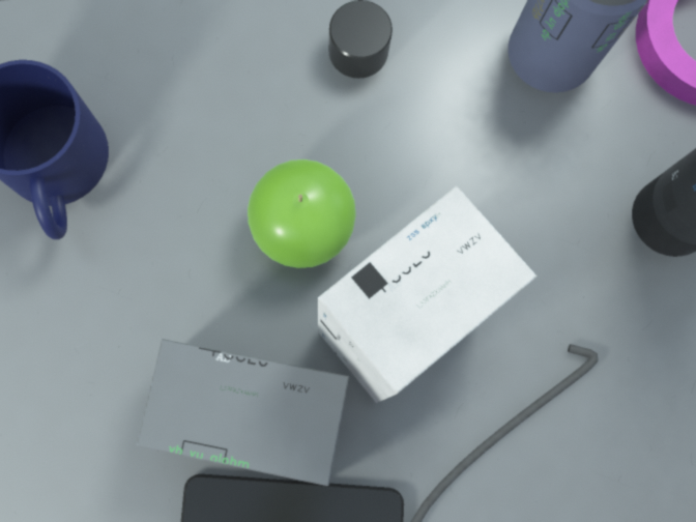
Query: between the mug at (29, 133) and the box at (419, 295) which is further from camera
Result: The mug
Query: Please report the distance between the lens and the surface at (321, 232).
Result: Approximately 548 mm
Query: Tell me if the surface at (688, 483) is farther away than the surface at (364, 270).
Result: Yes
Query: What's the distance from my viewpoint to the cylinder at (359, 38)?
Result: Approximately 604 mm
